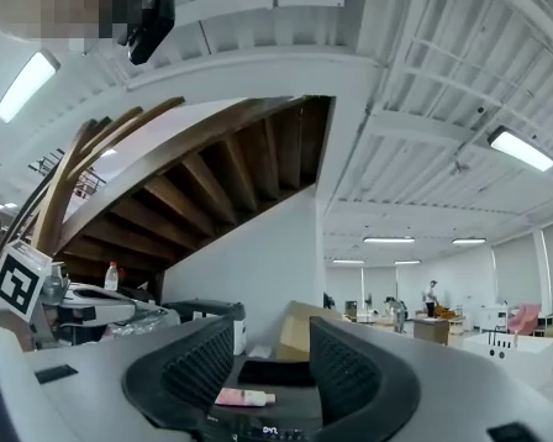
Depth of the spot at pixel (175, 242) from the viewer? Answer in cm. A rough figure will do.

Approx. 160 cm

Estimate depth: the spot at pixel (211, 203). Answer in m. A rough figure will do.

Approx. 1.48 m

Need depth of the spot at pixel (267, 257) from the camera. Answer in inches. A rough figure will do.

Approx. 77 in

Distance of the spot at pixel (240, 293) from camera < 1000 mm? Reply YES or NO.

NO

